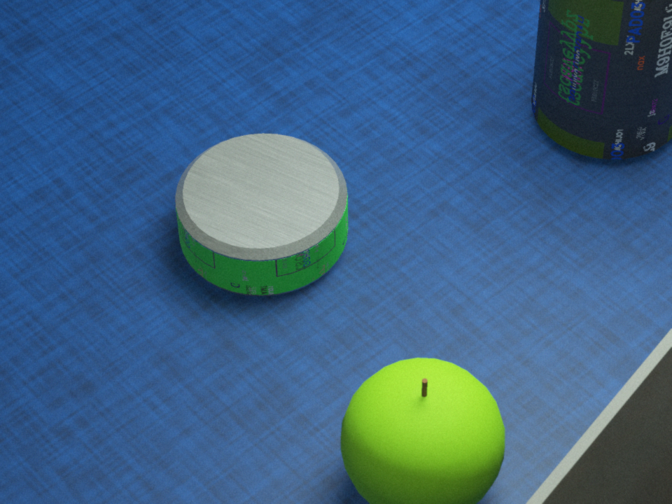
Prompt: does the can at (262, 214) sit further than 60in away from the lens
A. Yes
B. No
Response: B

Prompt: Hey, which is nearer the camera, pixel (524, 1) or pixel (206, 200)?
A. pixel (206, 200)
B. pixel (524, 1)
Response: A

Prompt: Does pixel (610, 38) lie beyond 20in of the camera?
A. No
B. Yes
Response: B

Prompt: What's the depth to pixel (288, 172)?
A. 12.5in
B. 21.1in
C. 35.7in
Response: C

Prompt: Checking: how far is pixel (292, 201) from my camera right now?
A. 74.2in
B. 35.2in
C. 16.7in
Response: B

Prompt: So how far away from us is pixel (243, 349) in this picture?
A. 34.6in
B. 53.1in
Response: A

